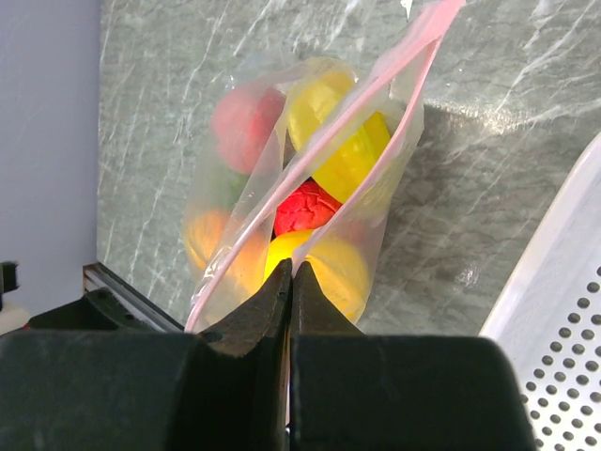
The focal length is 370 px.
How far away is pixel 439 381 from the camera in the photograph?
0.102ft

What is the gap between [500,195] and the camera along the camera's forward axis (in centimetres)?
26.2

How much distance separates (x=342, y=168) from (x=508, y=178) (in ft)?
0.402

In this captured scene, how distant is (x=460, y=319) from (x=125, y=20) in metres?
0.575

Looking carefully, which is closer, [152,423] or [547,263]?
[152,423]

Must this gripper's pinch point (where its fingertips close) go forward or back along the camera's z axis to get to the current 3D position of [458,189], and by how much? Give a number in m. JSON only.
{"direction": "forward", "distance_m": 0.129}

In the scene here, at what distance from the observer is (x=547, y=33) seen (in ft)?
0.768

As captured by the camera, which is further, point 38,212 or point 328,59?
point 38,212

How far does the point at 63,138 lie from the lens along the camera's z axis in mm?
595

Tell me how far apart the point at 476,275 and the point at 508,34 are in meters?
0.171

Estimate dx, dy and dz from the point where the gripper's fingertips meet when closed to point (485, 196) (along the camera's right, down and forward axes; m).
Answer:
(0.135, -0.038, 0.119)

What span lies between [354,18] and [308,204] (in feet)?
0.543

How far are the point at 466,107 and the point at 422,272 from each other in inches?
5.21

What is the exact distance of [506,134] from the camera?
255 millimetres

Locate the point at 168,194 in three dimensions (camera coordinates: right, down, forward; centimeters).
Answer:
(-19.2, -3.9, 50.7)

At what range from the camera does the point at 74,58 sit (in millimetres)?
575

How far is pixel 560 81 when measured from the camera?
0.765ft

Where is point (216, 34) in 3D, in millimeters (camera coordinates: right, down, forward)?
(-103, -213, 412)

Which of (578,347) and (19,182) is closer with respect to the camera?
(578,347)

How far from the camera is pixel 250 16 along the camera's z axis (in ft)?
1.246

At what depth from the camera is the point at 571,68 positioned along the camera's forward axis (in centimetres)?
22.9

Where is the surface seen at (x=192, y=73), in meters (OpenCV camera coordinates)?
(-0.141, -0.182, 0.445)

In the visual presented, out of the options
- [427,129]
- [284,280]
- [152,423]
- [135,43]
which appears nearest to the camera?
[152,423]

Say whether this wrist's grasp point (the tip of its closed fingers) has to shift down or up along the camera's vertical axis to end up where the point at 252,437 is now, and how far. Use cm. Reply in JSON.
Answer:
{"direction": "down", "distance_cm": 1.8}

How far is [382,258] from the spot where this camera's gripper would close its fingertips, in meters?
0.189

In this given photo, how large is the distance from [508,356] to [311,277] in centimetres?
21.2

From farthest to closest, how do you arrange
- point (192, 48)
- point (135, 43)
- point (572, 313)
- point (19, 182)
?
point (19, 182)
point (135, 43)
point (192, 48)
point (572, 313)
